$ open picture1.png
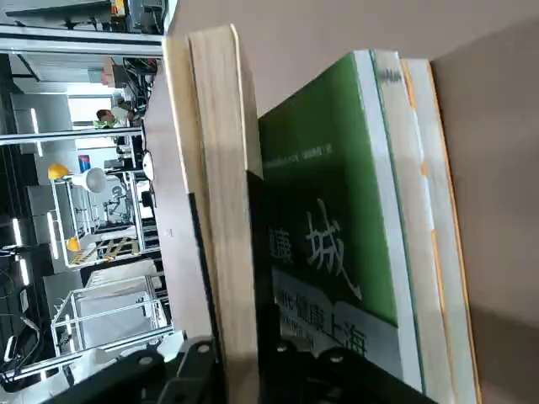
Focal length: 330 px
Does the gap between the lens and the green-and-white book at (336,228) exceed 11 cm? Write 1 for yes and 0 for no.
1
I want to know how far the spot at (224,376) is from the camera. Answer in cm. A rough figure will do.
11 cm.
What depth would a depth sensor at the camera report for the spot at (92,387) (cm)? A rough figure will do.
9 cm.
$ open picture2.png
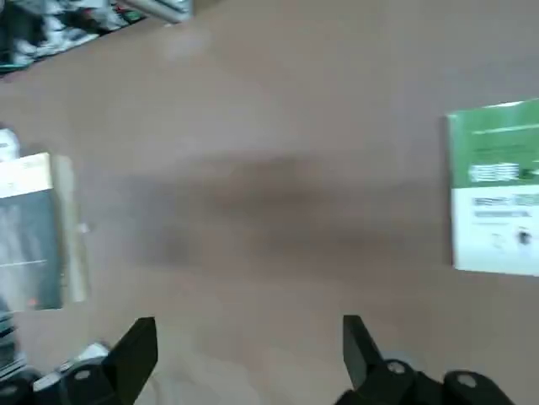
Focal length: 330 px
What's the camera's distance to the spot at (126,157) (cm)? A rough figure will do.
89 cm.
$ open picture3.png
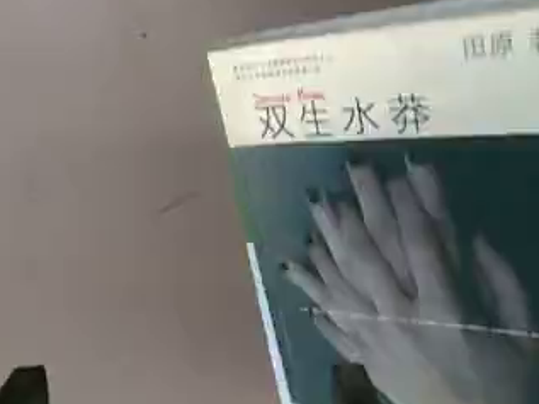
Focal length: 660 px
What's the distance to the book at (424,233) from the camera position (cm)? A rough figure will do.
31 cm.
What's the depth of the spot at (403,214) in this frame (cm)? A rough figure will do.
31 cm.
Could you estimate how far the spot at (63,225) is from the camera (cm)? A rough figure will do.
49 cm.
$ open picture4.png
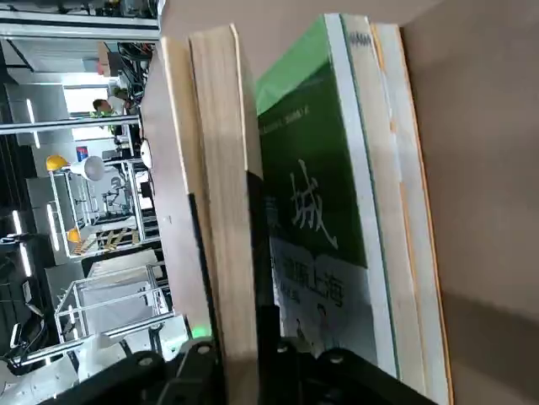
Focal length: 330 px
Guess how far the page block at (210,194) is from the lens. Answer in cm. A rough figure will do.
10 cm.
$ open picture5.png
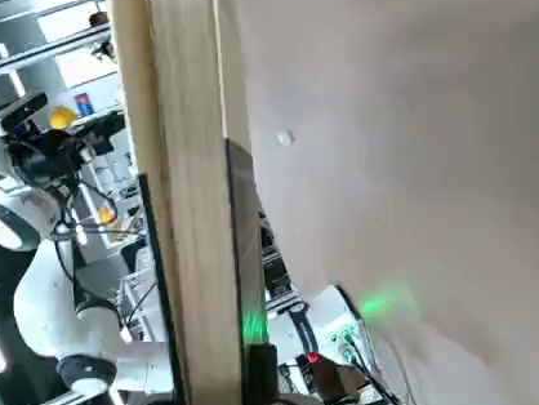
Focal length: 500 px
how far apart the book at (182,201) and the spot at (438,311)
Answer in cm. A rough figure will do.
77 cm.
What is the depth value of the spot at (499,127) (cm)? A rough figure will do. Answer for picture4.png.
13 cm.
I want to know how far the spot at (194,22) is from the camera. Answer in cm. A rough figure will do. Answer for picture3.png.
38 cm.
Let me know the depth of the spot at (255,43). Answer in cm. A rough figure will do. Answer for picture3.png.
31 cm.
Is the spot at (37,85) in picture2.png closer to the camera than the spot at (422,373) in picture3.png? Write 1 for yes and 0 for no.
0
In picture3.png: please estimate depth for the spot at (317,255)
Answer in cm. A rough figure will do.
35 cm.
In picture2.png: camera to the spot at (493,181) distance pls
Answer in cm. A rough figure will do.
46 cm.
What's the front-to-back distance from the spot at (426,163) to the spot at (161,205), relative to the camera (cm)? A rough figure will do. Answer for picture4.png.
131 cm.
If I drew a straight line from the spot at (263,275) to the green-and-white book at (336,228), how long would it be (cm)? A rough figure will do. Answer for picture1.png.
5 cm.
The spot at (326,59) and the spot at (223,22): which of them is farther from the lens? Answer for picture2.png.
The spot at (223,22).
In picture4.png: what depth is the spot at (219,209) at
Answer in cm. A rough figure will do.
10 cm.
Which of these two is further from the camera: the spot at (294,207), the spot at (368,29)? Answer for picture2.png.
The spot at (294,207).
